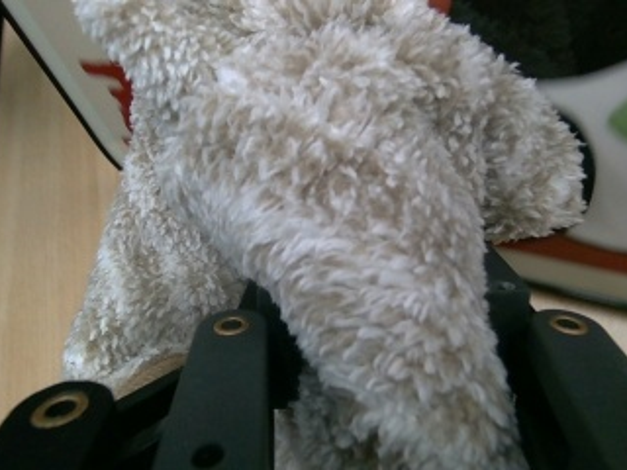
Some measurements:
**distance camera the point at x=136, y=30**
0.089 meters.

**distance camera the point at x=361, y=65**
0.079 meters.

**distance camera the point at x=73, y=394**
0.063 meters.

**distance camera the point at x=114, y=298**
0.108 meters.

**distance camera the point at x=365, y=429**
0.065 meters.

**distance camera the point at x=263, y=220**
0.075 meters.

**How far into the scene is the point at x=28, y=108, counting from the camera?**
0.292 meters.

